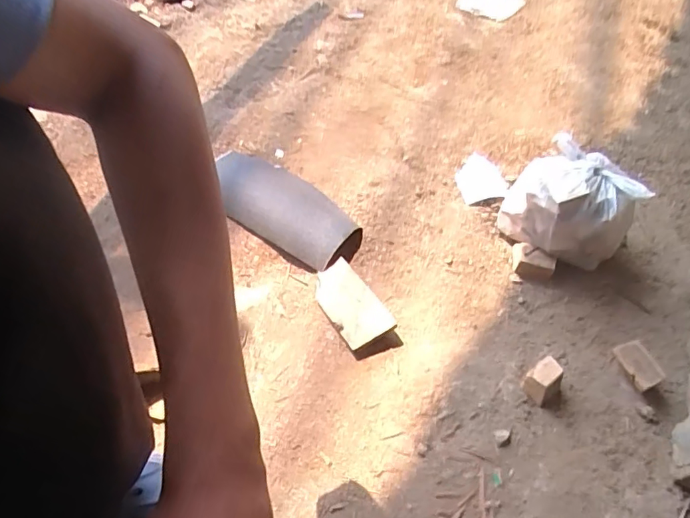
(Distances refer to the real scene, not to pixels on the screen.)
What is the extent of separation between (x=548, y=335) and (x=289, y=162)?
44.2 cm

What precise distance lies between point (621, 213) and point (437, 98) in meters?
0.390

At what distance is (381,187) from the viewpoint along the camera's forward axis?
77.6cm

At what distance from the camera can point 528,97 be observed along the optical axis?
0.912 meters

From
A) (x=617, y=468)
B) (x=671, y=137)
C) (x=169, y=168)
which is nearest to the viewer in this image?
(x=169, y=168)

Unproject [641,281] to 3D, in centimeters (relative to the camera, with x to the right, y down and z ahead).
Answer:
(40.2, 3.1, 69.9)

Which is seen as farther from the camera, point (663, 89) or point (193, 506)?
point (663, 89)

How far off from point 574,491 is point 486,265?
0.291m

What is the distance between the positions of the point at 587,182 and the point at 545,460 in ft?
1.094

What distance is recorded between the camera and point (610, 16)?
43.19 inches

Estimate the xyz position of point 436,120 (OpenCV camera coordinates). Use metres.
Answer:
(0.155, -0.235, 0.869)

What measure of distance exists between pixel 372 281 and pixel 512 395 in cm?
22.0

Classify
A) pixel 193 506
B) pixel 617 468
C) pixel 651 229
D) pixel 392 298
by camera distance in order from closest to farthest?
pixel 193 506, pixel 617 468, pixel 392 298, pixel 651 229

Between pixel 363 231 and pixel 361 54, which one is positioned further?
pixel 361 54

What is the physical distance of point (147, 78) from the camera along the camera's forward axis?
27.7cm

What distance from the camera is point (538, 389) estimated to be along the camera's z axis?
60.4cm

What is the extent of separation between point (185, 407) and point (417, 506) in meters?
0.362

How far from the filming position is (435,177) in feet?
2.610

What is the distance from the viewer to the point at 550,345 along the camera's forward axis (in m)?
0.645

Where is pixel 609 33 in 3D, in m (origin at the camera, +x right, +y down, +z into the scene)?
(0.535, -0.456, 1.037)

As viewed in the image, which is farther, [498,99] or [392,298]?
[498,99]

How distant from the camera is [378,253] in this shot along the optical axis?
0.703 metres

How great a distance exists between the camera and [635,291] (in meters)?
0.685
